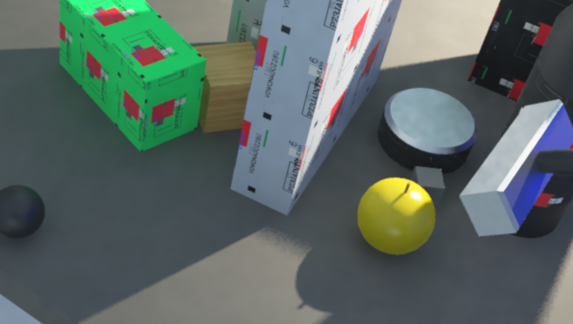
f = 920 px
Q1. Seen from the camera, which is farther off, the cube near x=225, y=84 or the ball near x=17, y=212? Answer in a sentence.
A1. Between the cube near x=225, y=84 and the ball near x=17, y=212, the greater distance from the camera belongs to the cube.

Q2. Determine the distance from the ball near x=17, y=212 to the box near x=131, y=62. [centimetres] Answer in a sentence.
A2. In the real scene, the ball near x=17, y=212 and the box near x=131, y=62 are separated by 15.2cm, point to point.

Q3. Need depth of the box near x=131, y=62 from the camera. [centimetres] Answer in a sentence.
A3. The z-distance from the camera to the box near x=131, y=62 is 73.0cm.

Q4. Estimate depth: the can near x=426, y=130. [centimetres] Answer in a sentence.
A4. Measured from the camera, the can near x=426, y=130 is 80.1cm away.

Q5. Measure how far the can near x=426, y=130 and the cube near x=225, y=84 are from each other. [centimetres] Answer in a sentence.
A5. A string stretched from the can near x=426, y=130 to the cube near x=225, y=84 would measure 18.0cm.

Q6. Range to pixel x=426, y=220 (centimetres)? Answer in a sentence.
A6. Seen from the camera, pixel x=426, y=220 lies at a depth of 70.9cm.

